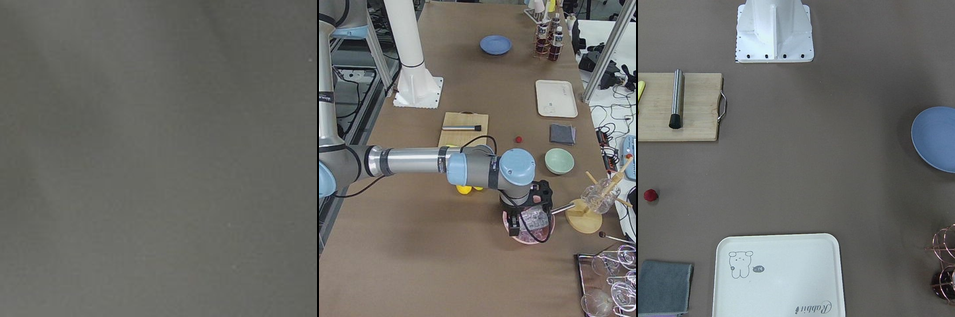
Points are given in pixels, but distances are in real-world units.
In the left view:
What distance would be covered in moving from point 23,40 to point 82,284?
16.3 cm

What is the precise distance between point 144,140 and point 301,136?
0.096m

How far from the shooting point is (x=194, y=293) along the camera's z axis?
0.387 m

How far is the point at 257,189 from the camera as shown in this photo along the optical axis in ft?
1.272

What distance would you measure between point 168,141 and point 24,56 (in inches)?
4.34

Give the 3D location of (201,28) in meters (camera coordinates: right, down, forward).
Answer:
(0.027, -0.082, 0.395)

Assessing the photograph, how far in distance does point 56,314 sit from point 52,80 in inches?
5.94

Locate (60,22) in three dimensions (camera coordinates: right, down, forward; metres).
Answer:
(-0.064, -0.090, 0.401)

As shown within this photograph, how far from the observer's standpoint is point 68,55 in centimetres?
40.0

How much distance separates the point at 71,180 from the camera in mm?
396

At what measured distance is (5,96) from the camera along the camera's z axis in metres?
0.401

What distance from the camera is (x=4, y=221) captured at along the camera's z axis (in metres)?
0.398

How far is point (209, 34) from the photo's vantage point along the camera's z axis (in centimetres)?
39.4

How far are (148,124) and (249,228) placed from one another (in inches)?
3.53

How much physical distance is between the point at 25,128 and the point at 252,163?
146 mm

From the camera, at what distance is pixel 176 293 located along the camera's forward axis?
1.273 ft

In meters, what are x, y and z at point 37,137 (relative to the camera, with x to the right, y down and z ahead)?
(-0.078, -0.013, 0.399)

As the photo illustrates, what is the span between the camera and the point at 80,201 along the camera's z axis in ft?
1.295
